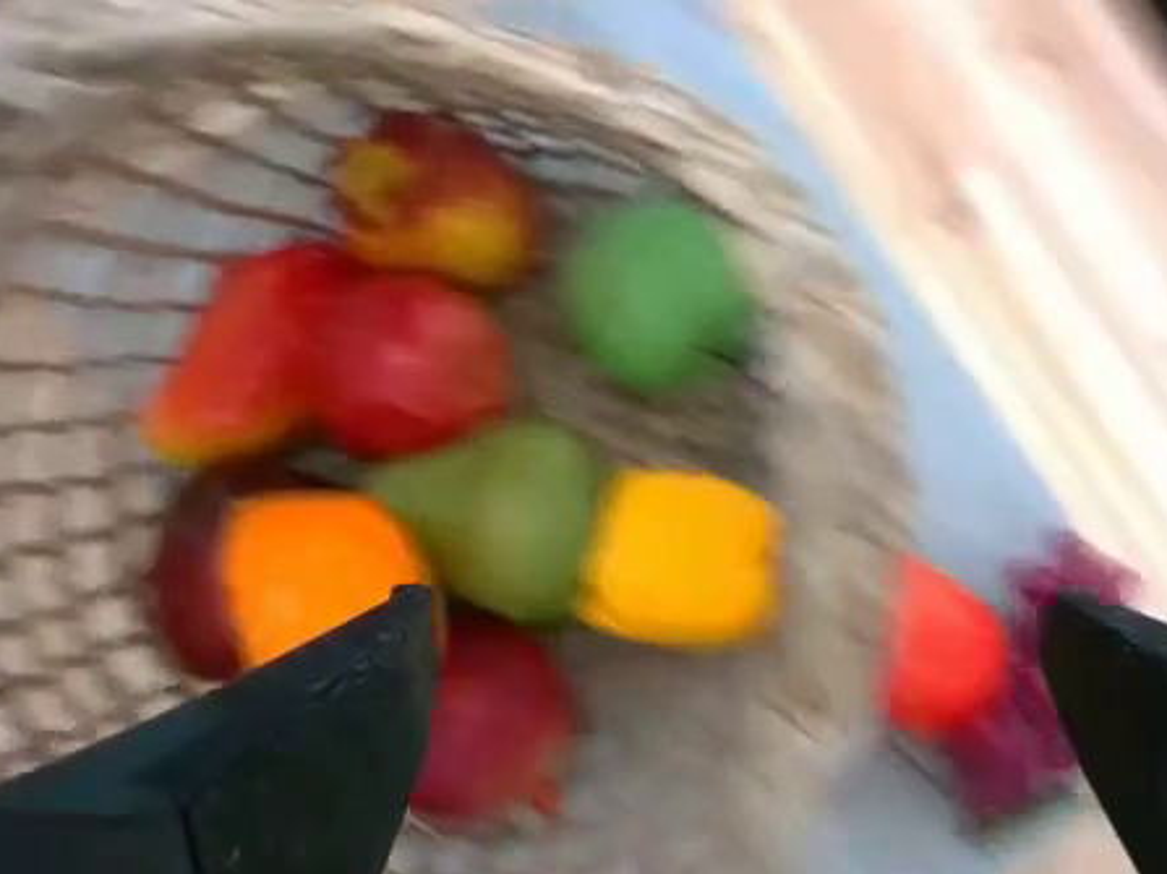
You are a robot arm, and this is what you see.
Could you tell me the width of the green pear at column 499, row 510?
Side to side, the width of the green pear at column 499, row 510 is about 89 millimetres.
For the log: distance between the green pear at column 499, row 510 and the yellow pepper at column 680, row 554?
The distance separating the green pear at column 499, row 510 and the yellow pepper at column 680, row 554 is roughly 68 millimetres.
